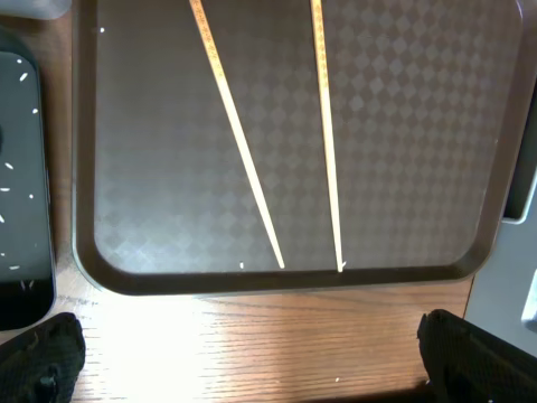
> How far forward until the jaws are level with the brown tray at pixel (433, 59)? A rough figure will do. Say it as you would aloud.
Eleven inches.
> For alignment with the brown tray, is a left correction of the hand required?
No.
